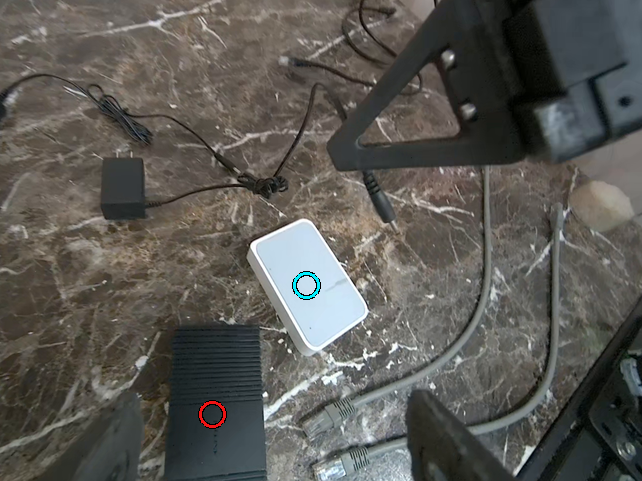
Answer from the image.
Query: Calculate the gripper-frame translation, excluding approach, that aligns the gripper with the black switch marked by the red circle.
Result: I'd say 1.5 in left and 5.0 in down.
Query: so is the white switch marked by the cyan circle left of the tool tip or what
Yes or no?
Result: no
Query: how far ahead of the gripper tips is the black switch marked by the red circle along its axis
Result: 3.5 in or so.
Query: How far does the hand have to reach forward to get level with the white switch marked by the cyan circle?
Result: Close to 7.1 in.
